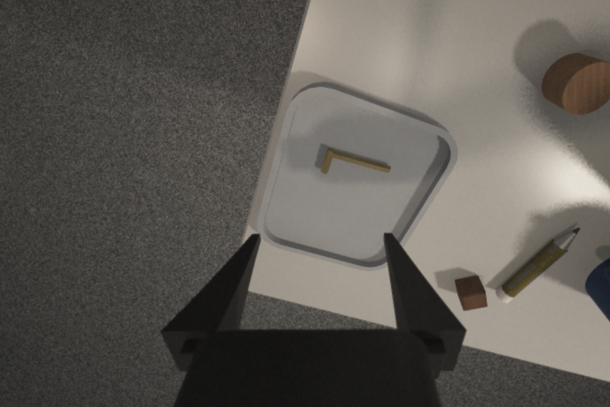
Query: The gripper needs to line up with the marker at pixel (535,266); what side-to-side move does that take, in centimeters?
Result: right 19.9
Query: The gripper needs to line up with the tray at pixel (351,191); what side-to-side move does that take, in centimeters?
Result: right 2.1
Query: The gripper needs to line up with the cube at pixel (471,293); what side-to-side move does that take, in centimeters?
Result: right 14.2
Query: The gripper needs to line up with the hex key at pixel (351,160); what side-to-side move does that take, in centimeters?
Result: right 2.0
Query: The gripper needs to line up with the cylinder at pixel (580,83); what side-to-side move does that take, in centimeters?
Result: right 16.0
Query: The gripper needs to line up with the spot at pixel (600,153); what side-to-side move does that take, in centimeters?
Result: right 21.7
